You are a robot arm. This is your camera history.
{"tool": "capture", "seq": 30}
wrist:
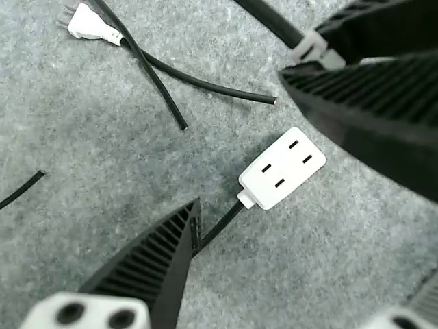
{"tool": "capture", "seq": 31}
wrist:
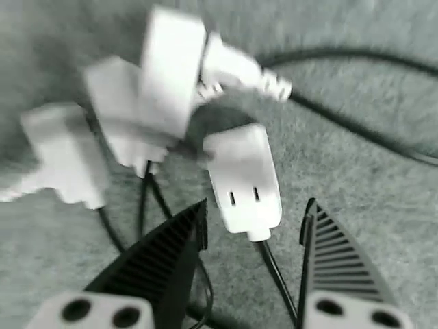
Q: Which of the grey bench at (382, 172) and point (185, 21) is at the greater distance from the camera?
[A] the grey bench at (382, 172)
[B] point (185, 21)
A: [A] the grey bench at (382, 172)
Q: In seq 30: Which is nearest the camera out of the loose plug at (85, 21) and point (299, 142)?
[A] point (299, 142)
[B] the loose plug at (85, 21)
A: [A] point (299, 142)
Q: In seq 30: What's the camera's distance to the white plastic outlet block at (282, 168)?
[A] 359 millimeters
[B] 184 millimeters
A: [B] 184 millimeters
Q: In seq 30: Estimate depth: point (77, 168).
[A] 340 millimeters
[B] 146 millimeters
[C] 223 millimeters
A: [C] 223 millimeters
